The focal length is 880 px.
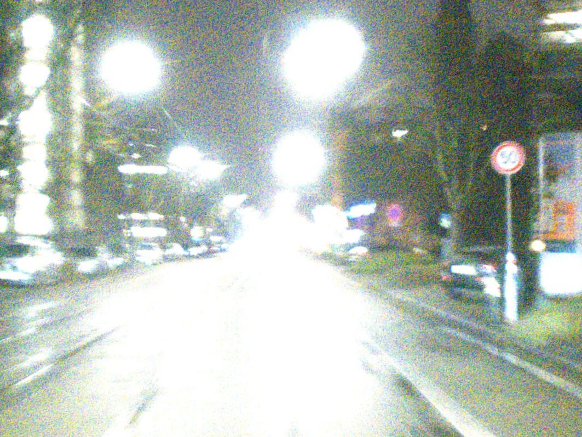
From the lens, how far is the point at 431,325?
17244 mm

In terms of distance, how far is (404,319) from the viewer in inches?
722

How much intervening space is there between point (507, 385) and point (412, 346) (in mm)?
3661

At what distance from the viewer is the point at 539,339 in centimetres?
1413

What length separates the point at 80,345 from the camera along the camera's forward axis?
12657 millimetres

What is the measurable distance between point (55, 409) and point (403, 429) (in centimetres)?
319

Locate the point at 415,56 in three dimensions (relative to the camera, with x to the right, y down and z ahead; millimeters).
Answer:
(5077, -6288, 36279)

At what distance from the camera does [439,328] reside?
16561 millimetres

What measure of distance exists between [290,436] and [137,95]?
53753mm

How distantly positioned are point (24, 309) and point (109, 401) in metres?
12.3

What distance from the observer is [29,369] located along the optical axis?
407 inches

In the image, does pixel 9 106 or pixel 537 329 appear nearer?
pixel 537 329

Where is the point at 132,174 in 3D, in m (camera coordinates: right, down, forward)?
(-10.02, -2.63, 56.04)

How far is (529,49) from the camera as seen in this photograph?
1713 cm

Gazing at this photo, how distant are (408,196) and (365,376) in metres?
24.4

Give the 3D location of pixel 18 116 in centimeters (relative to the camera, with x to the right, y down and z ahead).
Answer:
(-867, -308, 2815)

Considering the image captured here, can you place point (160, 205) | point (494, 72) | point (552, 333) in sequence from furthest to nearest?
point (160, 205)
point (494, 72)
point (552, 333)

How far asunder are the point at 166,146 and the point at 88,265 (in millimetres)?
18797

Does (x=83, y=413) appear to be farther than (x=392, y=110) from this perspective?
No

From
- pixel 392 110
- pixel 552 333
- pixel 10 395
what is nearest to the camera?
pixel 10 395

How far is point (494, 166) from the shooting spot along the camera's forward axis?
1789 centimetres

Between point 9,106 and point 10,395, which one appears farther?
point 9,106

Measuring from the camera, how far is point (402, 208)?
34047mm
